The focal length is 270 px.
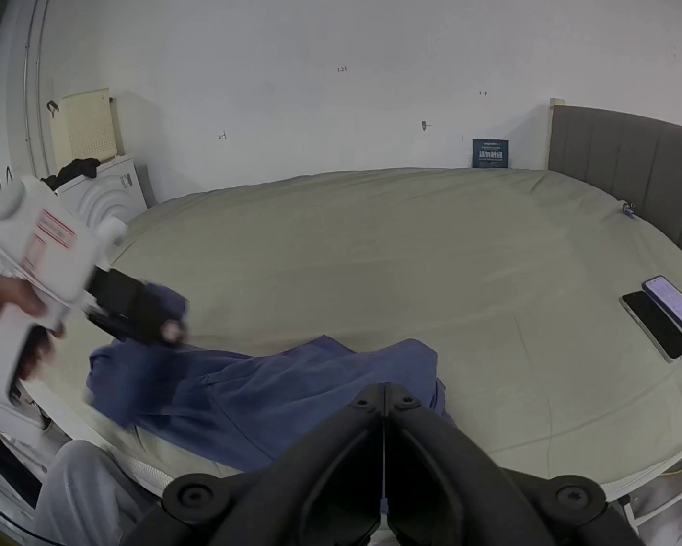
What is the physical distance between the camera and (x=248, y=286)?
0.470m

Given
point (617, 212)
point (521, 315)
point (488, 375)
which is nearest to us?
point (488, 375)

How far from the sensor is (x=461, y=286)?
1.233 ft

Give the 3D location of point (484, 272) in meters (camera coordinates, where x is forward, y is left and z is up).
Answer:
(0.392, -0.228, 0.001)

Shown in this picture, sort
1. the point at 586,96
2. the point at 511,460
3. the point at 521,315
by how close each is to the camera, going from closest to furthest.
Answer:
the point at 511,460 < the point at 521,315 < the point at 586,96

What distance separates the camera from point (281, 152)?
3.898 feet

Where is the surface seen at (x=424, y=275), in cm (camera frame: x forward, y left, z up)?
(41.3, -13.1, -0.5)

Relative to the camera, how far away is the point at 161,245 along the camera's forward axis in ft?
2.454

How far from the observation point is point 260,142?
46.18 inches

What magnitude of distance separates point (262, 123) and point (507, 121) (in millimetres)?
1105

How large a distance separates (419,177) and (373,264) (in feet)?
1.822

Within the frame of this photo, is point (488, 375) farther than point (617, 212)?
No

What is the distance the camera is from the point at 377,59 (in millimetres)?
889

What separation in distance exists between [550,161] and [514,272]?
0.911 m

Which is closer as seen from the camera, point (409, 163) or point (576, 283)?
point (576, 283)

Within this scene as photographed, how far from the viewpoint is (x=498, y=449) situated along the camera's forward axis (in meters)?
0.185

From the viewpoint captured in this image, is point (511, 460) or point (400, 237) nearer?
point (511, 460)

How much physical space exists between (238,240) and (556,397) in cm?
68.3

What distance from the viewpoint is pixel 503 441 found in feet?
0.621

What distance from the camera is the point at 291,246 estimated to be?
1.861 ft

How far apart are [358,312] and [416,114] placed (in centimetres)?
99.6

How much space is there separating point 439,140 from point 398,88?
0.286 m

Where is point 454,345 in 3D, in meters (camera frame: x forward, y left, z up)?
(0.296, -0.132, -0.087)
